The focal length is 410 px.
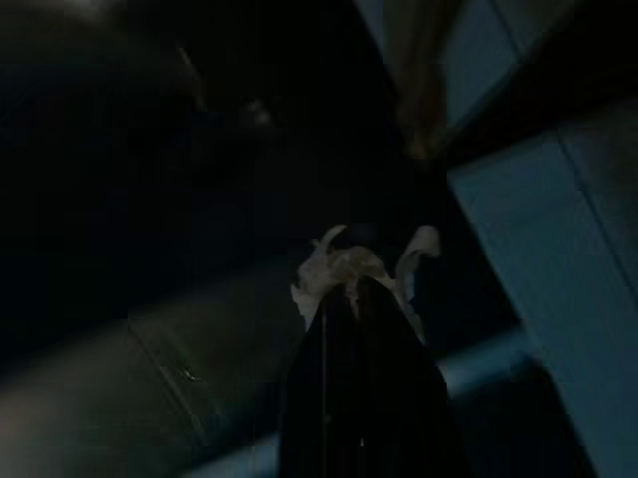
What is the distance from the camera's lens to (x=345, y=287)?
10.3 cm

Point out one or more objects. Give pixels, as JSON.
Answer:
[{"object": "crumpled white paper scrap", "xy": [343, 269]}]

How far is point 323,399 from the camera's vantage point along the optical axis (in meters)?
0.069
